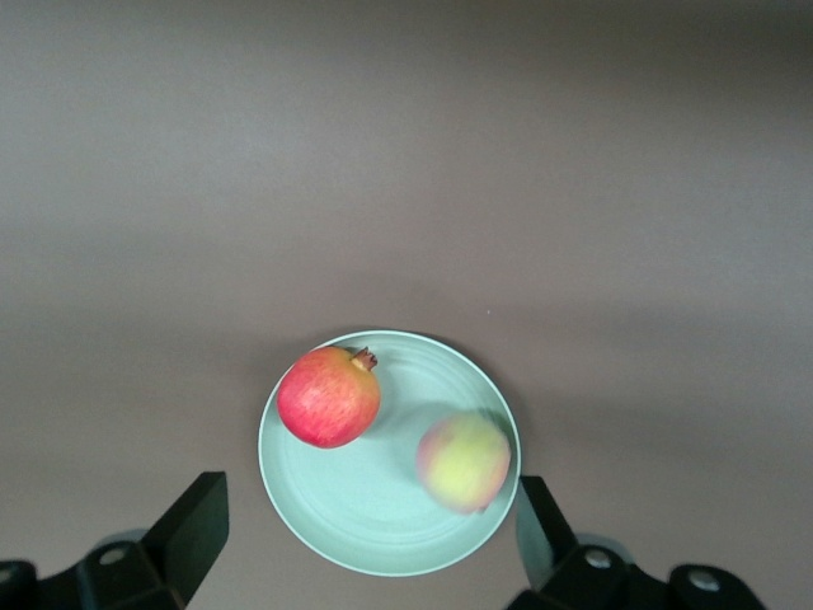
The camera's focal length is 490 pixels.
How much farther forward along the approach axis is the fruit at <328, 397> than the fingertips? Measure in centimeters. about 20.2 cm
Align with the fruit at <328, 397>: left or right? left
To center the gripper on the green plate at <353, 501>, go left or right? left
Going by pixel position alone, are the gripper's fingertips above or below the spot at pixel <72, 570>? above
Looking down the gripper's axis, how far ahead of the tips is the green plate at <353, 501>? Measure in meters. about 0.269 m
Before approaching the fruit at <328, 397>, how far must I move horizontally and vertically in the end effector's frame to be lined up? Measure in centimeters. left 4.8 cm, down 3.1 cm
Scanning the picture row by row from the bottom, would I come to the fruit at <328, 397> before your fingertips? no
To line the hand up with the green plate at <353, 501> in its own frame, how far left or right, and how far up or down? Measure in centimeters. left 3.8 cm, down 15.0 cm
